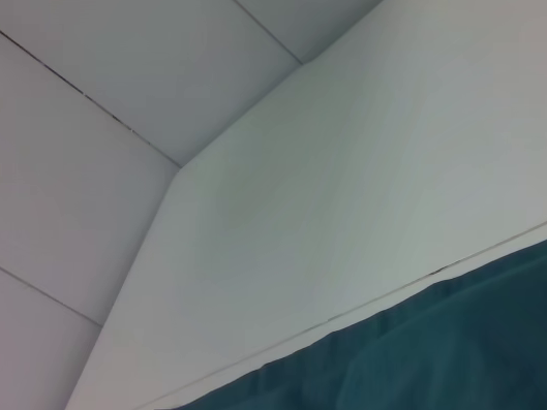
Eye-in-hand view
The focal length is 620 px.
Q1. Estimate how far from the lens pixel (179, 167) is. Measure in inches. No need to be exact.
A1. From the lens, pixel (179, 167) is about 50 inches away.

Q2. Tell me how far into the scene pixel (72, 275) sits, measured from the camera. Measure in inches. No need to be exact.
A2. The distance from the camera to pixel (72, 275) is 42 inches.

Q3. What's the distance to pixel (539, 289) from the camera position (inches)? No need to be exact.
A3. Relative to the camera, pixel (539, 289) sits at a depth of 14 inches.

